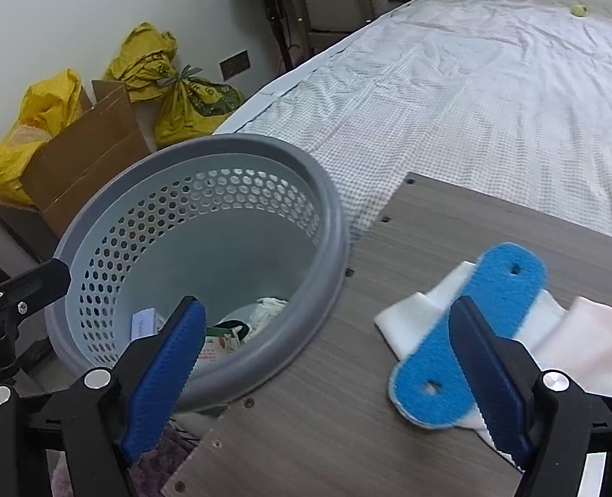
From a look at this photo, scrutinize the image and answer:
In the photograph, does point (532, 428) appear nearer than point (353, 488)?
Yes

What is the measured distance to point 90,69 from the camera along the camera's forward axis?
1026 millimetres

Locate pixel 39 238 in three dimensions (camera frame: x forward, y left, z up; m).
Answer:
(1.059, 0.922, 0.012)

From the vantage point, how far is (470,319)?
101mm

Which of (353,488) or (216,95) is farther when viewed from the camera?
(216,95)

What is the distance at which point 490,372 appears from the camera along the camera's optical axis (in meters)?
0.083

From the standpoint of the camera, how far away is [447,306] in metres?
0.221

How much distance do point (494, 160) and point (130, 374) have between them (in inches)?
19.12

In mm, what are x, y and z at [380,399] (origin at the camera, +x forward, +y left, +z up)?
(202, -42, -88)

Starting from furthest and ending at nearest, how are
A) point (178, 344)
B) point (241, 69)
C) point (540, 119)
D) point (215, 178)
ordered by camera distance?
point (241, 69)
point (540, 119)
point (215, 178)
point (178, 344)

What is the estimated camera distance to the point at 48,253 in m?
1.136

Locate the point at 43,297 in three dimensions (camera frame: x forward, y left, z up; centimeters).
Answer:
(13.8, 11.8, -2.5)

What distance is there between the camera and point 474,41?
2.345 ft

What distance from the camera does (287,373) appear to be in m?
0.224

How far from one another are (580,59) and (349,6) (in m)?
0.775

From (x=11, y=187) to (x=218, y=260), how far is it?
0.684m

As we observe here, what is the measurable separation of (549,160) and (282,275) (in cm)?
39.4

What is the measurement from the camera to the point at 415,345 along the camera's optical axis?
20.9cm

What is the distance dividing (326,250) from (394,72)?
54.5 centimetres

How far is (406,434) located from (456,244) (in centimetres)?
14.1

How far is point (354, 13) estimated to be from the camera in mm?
1076

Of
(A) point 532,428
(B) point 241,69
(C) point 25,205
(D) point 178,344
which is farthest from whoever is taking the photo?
(B) point 241,69

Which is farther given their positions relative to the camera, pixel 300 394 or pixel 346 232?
pixel 346 232
